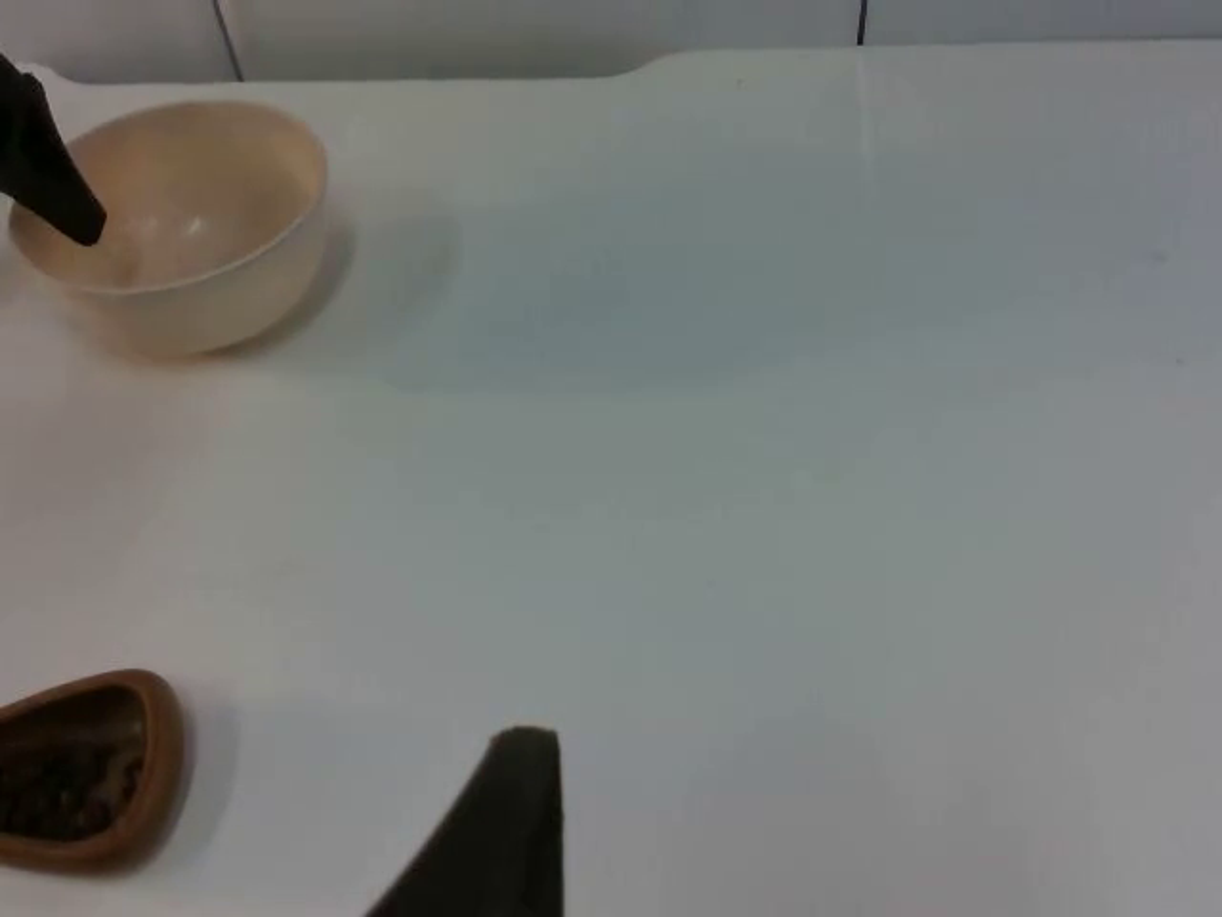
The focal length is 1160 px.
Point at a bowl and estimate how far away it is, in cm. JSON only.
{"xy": [174, 218], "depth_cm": 61.6}
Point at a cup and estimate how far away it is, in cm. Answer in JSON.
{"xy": [67, 767], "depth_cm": 43.3}
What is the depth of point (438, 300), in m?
0.598
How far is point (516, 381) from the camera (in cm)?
55.6
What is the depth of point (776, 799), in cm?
41.2
